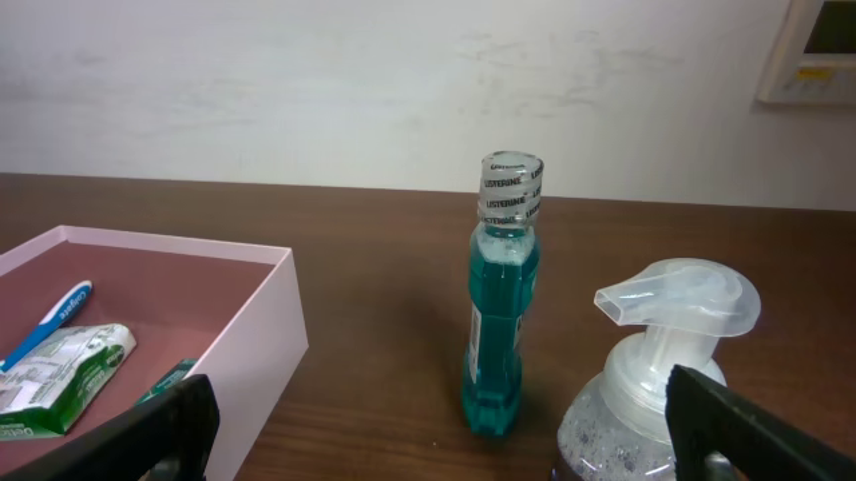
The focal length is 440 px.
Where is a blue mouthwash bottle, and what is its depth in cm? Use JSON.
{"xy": [503, 241], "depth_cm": 21.7}
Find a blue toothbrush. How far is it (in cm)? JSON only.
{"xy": [70, 305], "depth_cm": 33.4}
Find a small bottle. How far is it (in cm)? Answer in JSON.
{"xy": [688, 298], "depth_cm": 13.8}
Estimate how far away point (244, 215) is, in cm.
56.1
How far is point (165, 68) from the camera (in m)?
0.581
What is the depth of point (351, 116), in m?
0.585
